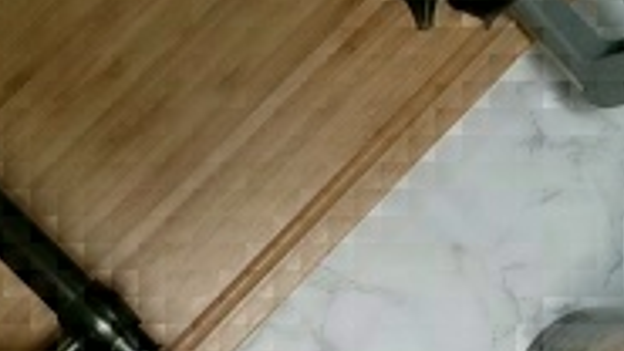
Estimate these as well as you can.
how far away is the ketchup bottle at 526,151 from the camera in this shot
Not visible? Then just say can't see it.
can't see it
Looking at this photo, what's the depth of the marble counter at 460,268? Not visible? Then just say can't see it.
about 53.8 centimetres
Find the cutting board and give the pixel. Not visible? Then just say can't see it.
160,28
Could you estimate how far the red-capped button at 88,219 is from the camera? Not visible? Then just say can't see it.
can't see it
